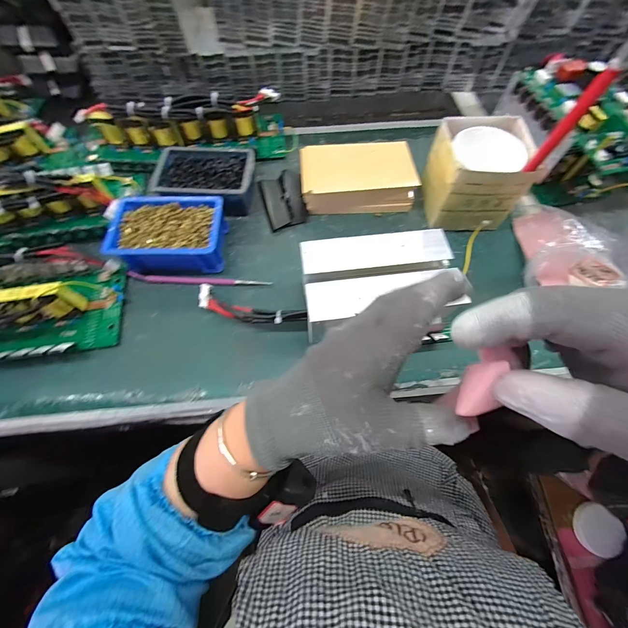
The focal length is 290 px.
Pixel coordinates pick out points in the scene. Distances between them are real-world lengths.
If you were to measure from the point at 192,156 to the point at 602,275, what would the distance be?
1.969ft

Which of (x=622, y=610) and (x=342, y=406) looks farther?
(x=622, y=610)

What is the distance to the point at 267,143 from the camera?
20.83 inches

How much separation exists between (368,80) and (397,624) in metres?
0.758

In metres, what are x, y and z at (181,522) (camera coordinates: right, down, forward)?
(-0.096, 0.150, 0.211)

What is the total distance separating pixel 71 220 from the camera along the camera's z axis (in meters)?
0.470

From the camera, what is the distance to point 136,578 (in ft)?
0.675

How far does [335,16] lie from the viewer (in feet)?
1.594

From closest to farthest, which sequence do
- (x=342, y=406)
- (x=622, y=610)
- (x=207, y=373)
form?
1. (x=342, y=406)
2. (x=207, y=373)
3. (x=622, y=610)

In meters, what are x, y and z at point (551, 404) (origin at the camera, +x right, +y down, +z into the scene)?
(0.104, 0.039, 0.128)

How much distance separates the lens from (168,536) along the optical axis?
0.210 m

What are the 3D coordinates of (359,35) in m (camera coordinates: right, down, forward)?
(0.079, -0.483, 0.509)

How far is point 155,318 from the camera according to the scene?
39.8 cm

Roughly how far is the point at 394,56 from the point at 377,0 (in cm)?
9.8

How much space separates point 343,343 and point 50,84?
2.669ft

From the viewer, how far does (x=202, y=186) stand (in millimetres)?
459

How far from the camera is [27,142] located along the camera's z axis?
0.500 meters

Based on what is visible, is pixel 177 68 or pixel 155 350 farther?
pixel 177 68

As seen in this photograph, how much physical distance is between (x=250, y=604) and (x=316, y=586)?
43 millimetres

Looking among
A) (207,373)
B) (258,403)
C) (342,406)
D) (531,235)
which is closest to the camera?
(342,406)

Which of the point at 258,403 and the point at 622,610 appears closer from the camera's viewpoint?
the point at 258,403

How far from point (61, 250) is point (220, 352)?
0.818ft

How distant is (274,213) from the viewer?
0.463m
